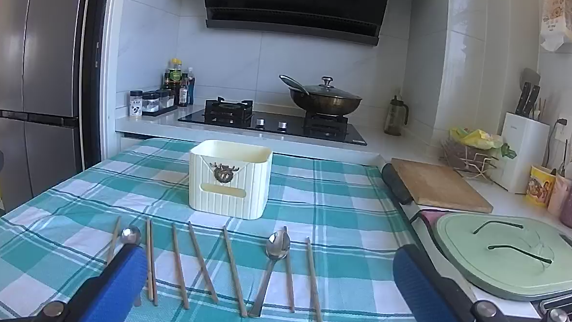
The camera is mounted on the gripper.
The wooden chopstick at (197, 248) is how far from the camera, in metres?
Approximately 0.479 m.

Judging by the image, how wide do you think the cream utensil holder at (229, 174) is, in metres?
Something like 0.162 m.

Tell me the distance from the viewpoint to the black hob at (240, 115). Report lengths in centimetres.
Close to 127.0 cm.

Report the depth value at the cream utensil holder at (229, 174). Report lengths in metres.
The depth is 0.576 m.

